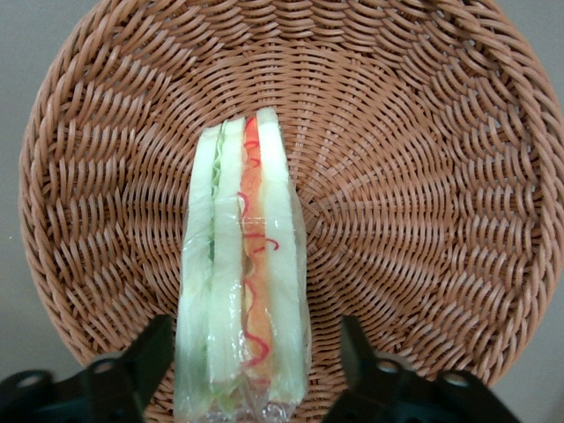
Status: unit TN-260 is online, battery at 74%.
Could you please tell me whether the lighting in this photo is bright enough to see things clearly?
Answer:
Yes, it's well lit.
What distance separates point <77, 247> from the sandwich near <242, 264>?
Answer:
Estimated: 127 mm.
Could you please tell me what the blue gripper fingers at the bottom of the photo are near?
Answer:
The gripper fingers are black, not blue; they're near the wrapped food.
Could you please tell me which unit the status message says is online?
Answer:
The unit that is online is TN-260.
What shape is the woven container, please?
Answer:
Round.
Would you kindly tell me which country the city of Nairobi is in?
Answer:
Nairobi is in Kenya.
